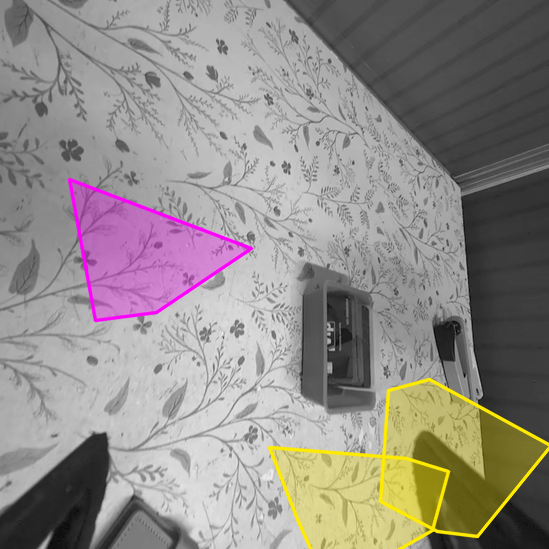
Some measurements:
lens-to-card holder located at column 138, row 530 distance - 21 cm
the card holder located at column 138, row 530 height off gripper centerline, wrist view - down: 16 cm
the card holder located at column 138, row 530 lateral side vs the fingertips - left
